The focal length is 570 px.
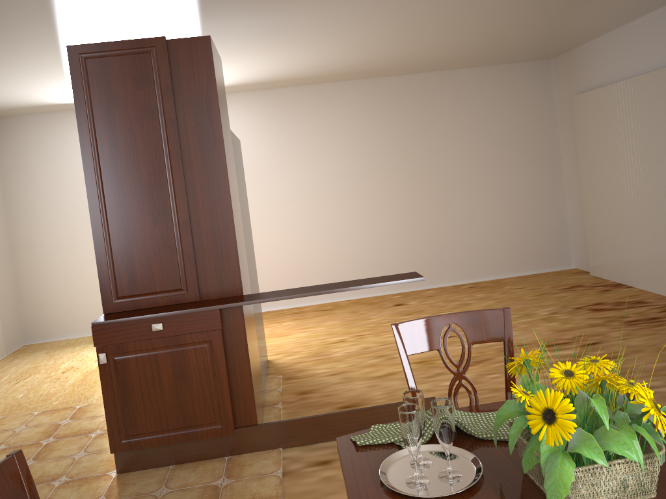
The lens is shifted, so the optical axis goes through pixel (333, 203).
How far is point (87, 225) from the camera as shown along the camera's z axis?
6247 mm

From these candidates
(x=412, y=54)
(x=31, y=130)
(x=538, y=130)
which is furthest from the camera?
(x=538, y=130)

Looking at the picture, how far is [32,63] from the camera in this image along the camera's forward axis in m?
4.12

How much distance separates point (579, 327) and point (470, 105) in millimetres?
2997

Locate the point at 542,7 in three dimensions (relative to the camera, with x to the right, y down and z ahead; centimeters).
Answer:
(156, -146, 428)

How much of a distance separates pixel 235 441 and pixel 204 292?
78 centimetres

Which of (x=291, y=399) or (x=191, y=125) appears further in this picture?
(x=291, y=399)

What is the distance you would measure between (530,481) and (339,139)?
5.56 meters

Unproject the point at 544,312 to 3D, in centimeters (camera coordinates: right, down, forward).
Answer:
(184, 95, 500)

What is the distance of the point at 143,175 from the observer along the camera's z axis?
2996 mm

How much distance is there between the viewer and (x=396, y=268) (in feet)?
21.5

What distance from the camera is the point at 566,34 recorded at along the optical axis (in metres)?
5.38

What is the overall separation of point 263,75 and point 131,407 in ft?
11.7

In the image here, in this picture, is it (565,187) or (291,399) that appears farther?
(565,187)

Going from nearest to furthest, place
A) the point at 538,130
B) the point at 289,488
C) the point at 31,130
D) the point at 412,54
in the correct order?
the point at 289,488 < the point at 412,54 < the point at 31,130 < the point at 538,130

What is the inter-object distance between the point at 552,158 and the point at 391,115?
1955mm

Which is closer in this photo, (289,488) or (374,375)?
(289,488)

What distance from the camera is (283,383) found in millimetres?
4002

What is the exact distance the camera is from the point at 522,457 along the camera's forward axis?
3.59 ft

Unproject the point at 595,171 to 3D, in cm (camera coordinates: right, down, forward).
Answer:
(270, -33, 592)

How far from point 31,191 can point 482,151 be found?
16.4 ft

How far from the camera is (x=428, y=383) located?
3674 mm

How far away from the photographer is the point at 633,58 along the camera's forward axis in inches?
205
